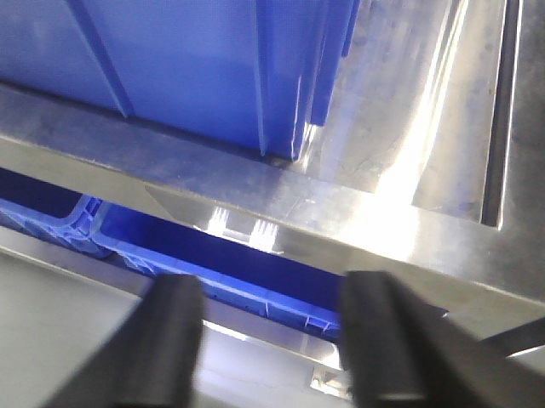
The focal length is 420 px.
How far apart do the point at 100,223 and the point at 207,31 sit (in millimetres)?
483

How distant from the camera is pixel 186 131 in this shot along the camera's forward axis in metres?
0.294

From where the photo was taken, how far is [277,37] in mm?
201

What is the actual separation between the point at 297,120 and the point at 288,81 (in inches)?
1.37

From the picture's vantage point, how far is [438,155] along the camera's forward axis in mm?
293

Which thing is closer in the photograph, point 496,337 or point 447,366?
point 447,366

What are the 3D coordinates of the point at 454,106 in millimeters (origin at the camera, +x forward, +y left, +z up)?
(314, -135, 64)

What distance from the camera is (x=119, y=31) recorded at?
8.96 inches

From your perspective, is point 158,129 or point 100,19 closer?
point 100,19

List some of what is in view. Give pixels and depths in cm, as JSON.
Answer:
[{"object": "steel tabletop", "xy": [409, 127], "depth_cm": 30.5}]

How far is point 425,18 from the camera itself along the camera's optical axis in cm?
36.3

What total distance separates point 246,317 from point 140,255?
21.1 centimetres

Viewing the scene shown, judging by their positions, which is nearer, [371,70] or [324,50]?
[324,50]

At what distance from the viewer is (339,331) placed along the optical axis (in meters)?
0.110

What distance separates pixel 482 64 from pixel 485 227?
15.6 centimetres

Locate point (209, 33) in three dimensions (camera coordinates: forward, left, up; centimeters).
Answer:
(20.9, 3.0, 7.9)

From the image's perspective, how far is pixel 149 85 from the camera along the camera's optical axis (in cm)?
26.2

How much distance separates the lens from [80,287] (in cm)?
107.5
